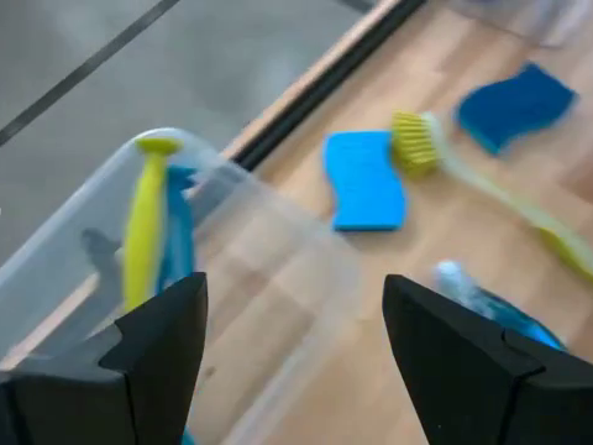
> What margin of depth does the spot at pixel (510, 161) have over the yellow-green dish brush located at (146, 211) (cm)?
17.9 centimeters
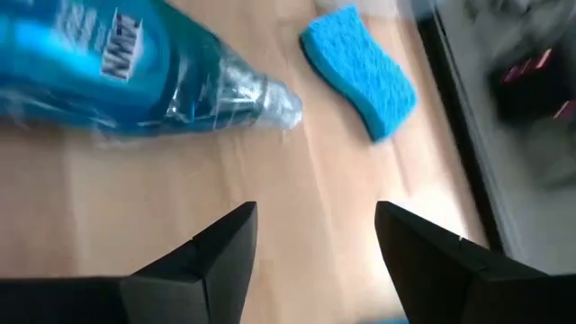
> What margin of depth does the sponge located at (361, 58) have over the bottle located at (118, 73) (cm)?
11.5 centimeters
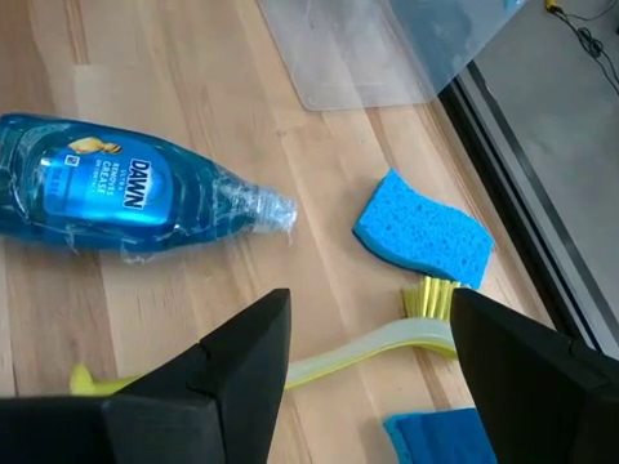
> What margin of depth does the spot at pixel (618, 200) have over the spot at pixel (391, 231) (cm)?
168.1 centimeters
